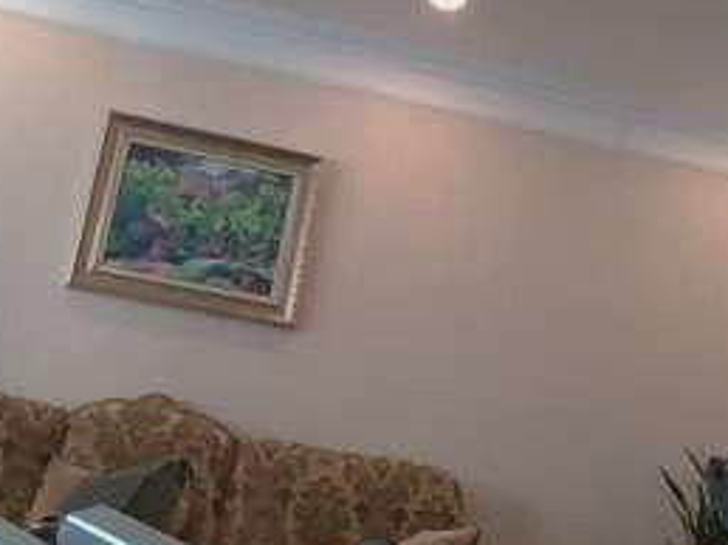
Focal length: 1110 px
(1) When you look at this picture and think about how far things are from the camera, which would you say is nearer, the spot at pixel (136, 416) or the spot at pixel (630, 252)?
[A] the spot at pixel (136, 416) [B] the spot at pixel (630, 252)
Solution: A
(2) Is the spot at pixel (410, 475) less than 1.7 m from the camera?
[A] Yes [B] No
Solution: B
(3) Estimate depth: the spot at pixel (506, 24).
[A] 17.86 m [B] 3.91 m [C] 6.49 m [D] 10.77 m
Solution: B
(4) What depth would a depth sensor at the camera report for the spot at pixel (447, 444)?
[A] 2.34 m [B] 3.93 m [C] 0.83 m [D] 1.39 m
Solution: B
